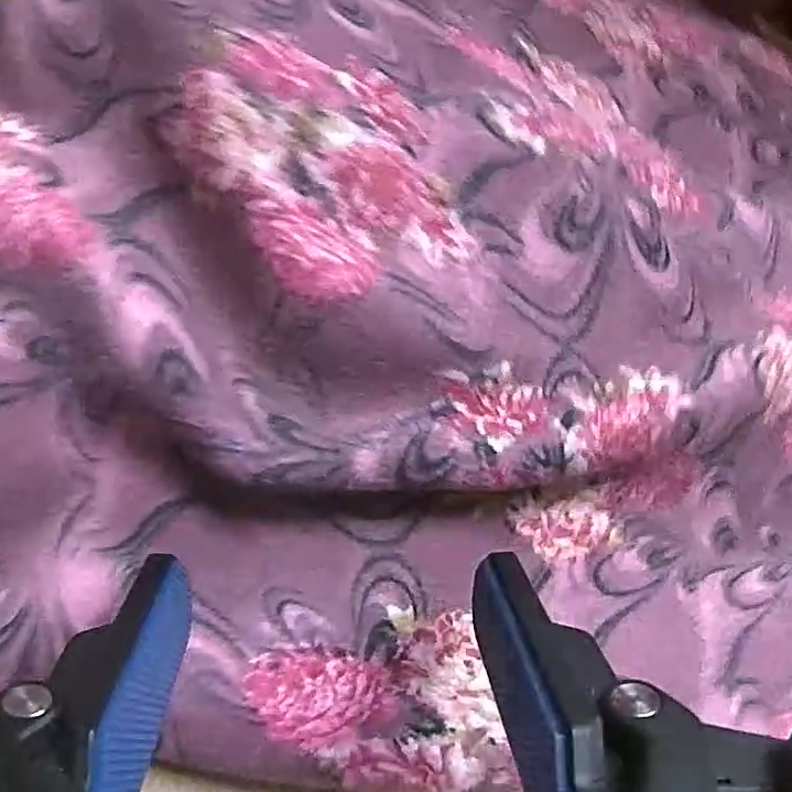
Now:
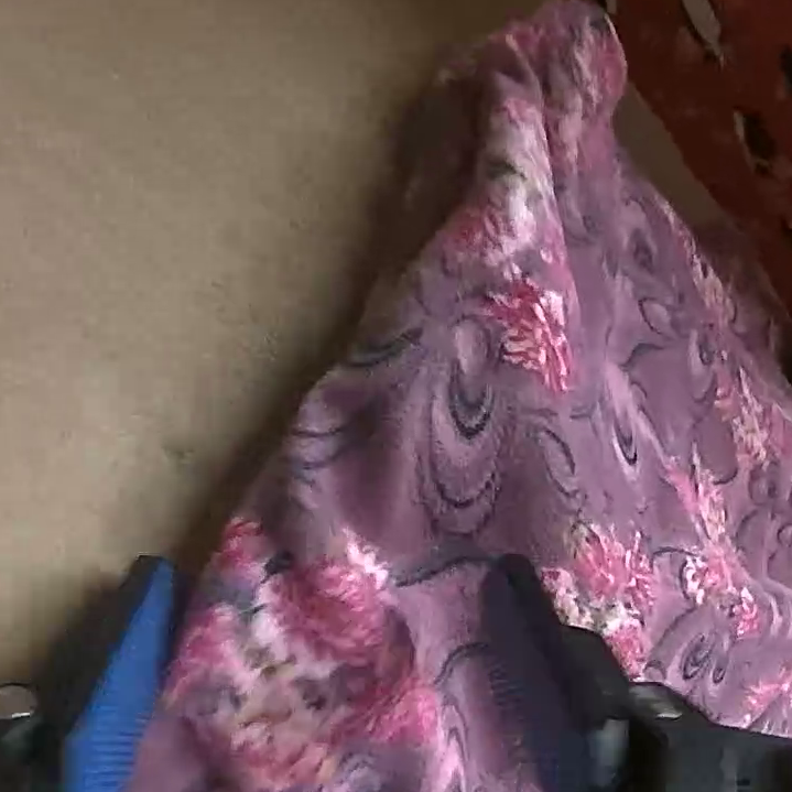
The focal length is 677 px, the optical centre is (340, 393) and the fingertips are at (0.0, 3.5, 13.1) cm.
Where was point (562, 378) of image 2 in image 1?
out of view
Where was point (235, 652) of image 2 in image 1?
out of view
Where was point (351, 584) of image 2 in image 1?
out of view
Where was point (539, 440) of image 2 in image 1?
out of view
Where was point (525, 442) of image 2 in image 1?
out of view
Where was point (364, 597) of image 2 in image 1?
out of view
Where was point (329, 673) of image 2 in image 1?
out of view
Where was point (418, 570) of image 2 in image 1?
[70, 127]
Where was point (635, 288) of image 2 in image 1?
out of view
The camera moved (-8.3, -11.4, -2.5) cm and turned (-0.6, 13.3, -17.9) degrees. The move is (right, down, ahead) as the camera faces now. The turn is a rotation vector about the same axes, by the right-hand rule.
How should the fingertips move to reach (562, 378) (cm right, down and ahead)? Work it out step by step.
Match in image 1: out of view, so can't triangulate
Depth ≈ 14.6 cm
Right of the camera ≈ 5.0 cm
Down from the camera ≈ -0.3 cm
Offset = (right, down, depth) − fingertips = (5.0, -0.3, 14.6) − (0.0, 3.5, 13.1) = (5.0, -3.8, 1.5) cm
Between the fingers? no
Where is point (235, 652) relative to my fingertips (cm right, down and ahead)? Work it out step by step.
Match in image 1: out of view, so can't triangulate
Depth ≈ 11.2 cm
Right of the camera ≈ -1.9 cm
Down from the camera ≈ 4.6 cm
Offset = (right, down, depth) − fingertips = (-1.9, 4.6, 11.2) − (0.0, 3.5, 13.1) = (-1.9, 1.1, -1.9) cm
Between the fingers? yes
